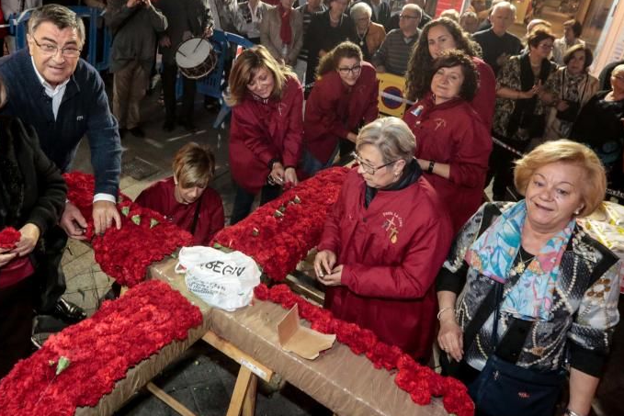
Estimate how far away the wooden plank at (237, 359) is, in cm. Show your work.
Endpoints: (204, 335), (277, 382)
Physical size ≈ 42.5 cm
Size in pixels = √((277 − 204)² + (382 − 335)²) = 87 px
Focal length ≈ 460 px
Distance from the camera = focal length × physical size ÷ size in pixels = 460 × 42.5 ÷ 87 = 224.7 cm
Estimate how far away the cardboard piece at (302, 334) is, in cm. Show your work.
Endpoints: (282, 317), (325, 351)
Physical size ≈ 25.3 cm
Size in pixels = √((325 − 282)² + (351 − 317)²) = 55 px
Distance from the camera = focal length × physical size ÷ size in pixels = 460 × 25.3 ÷ 55 = 211.6 cm
